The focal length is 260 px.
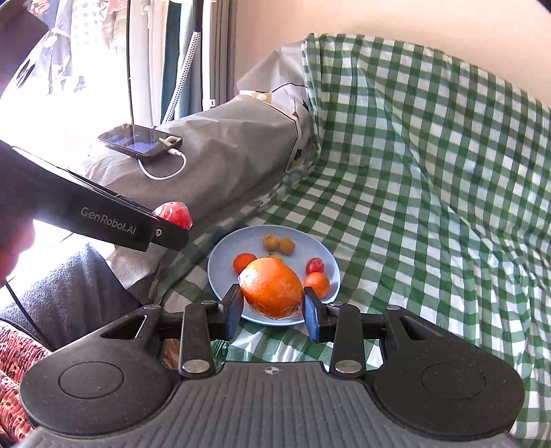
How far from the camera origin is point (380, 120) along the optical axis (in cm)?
61.2

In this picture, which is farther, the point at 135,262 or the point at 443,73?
the point at 443,73

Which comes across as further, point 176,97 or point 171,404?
point 176,97

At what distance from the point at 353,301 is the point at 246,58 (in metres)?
1.054

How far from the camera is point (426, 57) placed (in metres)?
0.496

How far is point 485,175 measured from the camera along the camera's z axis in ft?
1.682

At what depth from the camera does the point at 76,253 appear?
0.913 feet

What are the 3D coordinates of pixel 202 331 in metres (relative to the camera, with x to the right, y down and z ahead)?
(-0.022, 0.032, 0.075)

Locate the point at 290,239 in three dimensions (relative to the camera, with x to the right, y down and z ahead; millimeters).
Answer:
(28, 15, 431)

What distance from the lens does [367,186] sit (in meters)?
0.631

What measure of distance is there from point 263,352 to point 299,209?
0.324 meters

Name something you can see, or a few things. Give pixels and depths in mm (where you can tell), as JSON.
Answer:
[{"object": "wrapped orange fruit", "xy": [272, 288], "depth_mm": 128}, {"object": "red fruit", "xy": [174, 214]}]

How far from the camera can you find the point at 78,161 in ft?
1.005

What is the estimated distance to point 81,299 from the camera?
24.1 centimetres

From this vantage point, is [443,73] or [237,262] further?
[443,73]

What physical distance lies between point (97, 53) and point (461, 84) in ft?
5.837

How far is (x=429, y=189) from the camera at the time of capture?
21.57 inches

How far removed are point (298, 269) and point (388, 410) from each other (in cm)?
36.6
